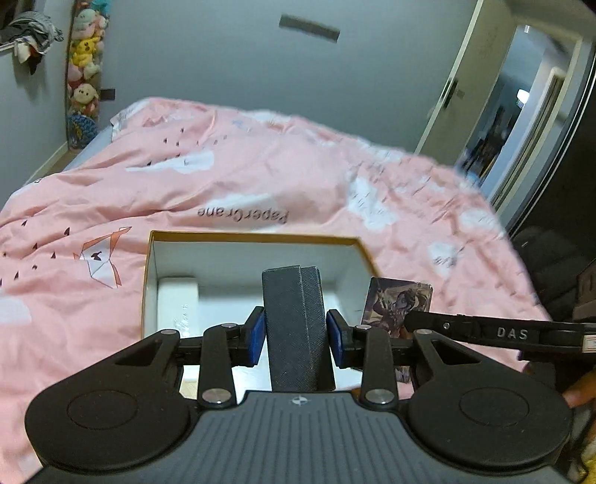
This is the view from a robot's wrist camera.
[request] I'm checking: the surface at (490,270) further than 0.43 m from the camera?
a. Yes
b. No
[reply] a. Yes
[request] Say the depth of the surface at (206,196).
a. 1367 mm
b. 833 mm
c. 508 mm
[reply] c. 508 mm
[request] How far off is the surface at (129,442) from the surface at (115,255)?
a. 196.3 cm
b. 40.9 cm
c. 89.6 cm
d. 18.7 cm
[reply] b. 40.9 cm
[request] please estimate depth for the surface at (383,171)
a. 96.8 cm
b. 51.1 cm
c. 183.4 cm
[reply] a. 96.8 cm
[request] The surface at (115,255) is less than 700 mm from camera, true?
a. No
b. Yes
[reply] b. Yes
